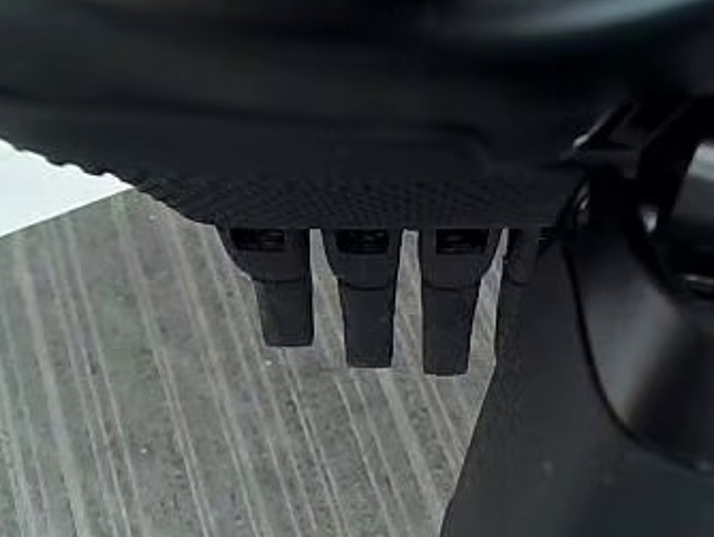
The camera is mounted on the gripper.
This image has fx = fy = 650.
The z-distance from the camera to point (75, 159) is 3in.
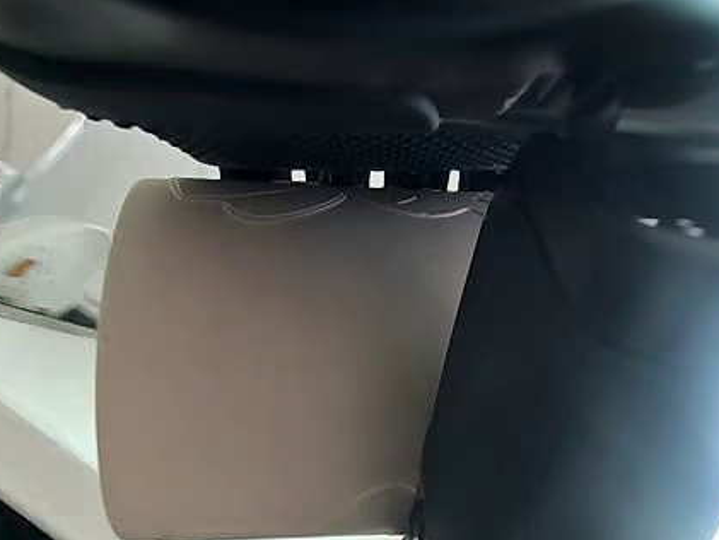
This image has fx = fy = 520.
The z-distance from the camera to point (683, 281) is 2in.
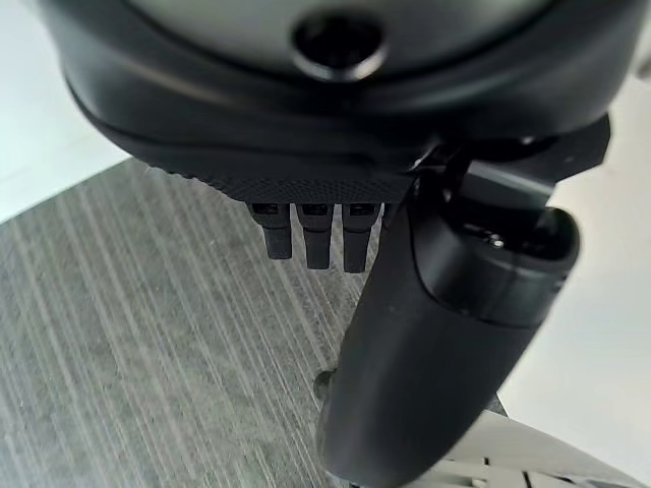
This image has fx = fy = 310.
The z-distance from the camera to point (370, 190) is 3in.
